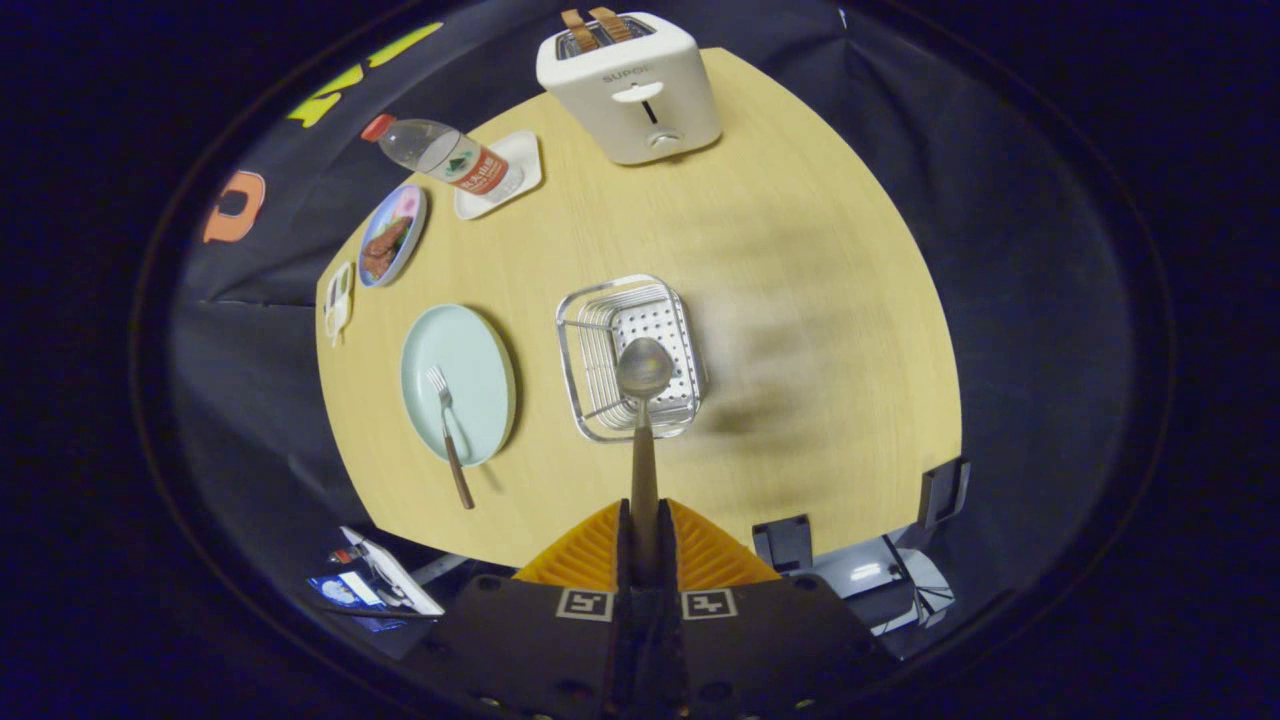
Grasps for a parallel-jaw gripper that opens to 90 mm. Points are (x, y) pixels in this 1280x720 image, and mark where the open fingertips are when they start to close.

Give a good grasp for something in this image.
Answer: [[568, 332], [698, 328]]

